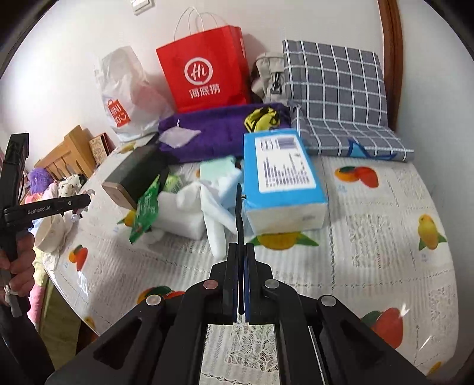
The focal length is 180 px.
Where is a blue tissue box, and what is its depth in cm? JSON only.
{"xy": [285, 199], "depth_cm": 18.5}
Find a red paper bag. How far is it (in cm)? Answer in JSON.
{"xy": [204, 67], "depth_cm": 39.1}
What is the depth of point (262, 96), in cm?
46.4
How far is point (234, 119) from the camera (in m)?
0.46
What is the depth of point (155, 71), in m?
0.49
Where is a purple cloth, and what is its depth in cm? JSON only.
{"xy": [221, 126], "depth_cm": 44.6}
